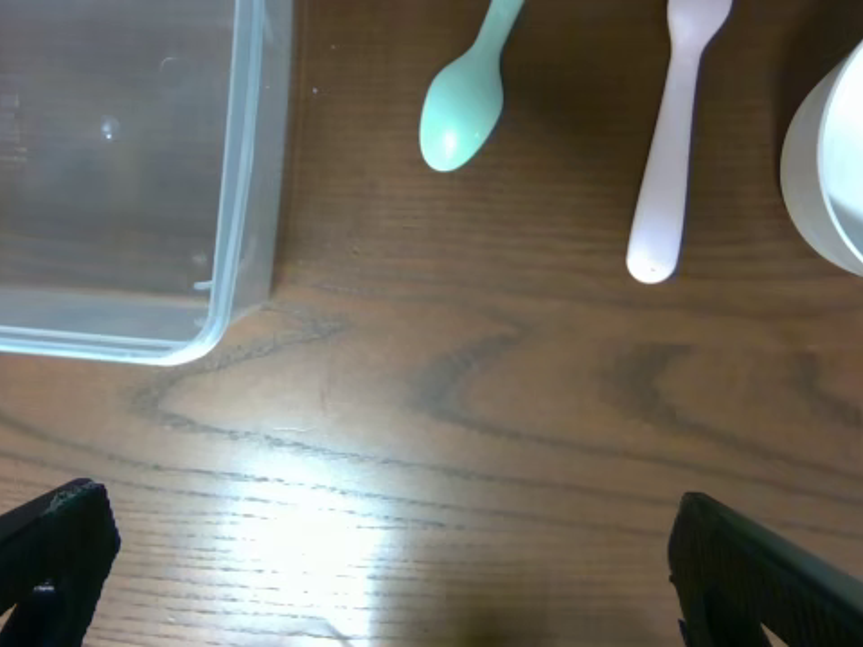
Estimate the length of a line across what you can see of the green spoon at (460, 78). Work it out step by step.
Physical size ≈ 2.9 cm
Edges: (438, 71), (501, 92)
Apparent size = √((501 - 438)² + (92 - 71)²) = 66 px
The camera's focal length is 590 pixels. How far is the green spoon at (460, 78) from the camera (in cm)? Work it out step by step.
Distance from the camera = focal length · physical size / apparent size = 590 · 2.9 / 66 = 25.9 cm
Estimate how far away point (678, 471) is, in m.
0.273
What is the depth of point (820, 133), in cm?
21.4
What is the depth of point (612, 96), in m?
0.261
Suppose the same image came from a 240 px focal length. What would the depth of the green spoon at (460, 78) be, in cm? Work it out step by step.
Distance from the camera = focal length · physical size / apparent size = 240 · 2.9 / 66 = 10.5 cm
